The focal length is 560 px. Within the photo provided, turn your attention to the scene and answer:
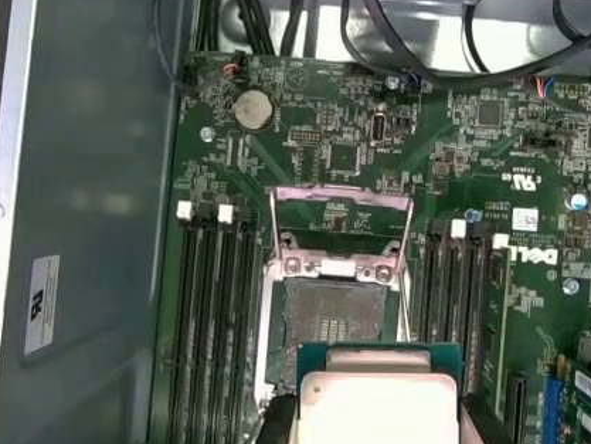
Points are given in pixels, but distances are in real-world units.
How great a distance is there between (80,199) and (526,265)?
0.697 feet

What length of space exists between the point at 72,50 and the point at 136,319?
13.9cm

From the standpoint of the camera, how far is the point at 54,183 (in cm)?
18.8

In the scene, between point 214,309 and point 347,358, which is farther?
point 214,309

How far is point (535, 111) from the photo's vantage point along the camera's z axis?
0.281 meters

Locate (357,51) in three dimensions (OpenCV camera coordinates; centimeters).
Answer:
(3.4, -9.3, 30.0)

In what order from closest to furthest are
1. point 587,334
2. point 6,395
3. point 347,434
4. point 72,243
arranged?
point 347,434 < point 6,395 < point 72,243 < point 587,334

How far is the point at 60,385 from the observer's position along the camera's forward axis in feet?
0.696

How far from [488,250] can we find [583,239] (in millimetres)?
51

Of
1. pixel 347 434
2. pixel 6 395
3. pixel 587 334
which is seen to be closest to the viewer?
pixel 347 434

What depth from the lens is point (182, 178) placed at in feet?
0.983

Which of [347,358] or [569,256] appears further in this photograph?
[569,256]

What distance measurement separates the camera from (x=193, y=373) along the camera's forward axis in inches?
11.70

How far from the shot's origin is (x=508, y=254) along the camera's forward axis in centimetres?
27.1

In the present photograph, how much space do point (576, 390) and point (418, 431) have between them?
144 millimetres

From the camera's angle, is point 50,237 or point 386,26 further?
point 386,26

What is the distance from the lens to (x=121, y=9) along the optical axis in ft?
0.711

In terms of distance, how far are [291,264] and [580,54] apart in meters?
0.192

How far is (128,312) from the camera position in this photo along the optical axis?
0.878ft

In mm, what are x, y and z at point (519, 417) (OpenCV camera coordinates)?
(115, 100, 284)

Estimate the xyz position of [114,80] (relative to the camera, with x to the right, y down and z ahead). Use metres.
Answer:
(-0.070, -0.055, 0.220)

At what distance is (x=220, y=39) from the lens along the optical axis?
0.312m

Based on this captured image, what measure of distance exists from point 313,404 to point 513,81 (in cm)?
20.8
